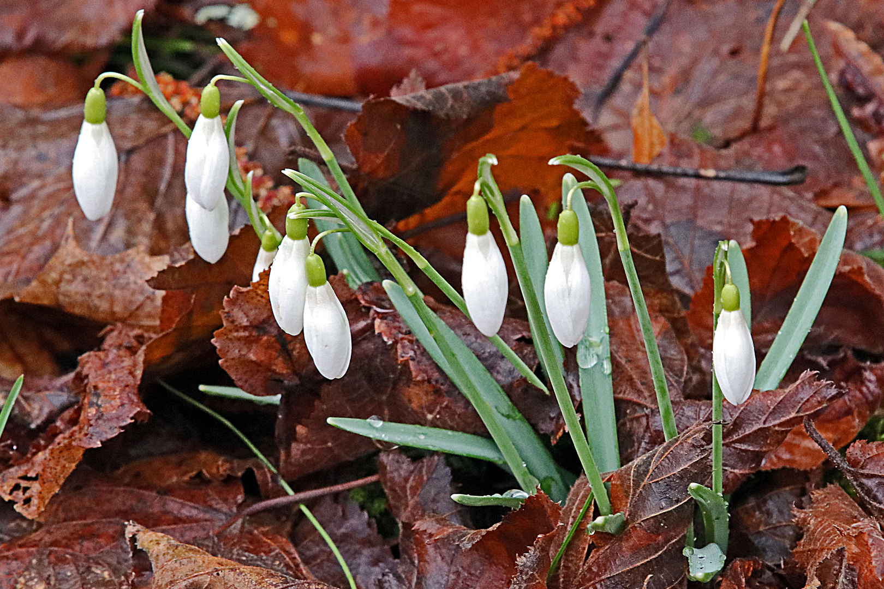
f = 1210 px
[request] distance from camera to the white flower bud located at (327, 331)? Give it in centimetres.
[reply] 22.9
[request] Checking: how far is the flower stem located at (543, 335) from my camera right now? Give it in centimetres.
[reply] 23.1
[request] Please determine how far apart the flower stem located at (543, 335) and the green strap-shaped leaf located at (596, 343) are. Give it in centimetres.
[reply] 3.5
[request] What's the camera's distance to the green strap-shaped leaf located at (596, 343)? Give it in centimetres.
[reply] 26.3
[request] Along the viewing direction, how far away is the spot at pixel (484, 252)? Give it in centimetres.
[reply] 21.6
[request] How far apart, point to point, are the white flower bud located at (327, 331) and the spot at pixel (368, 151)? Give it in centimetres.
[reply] 9.3
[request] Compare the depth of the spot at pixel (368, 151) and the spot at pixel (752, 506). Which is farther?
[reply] spot at pixel (368, 151)
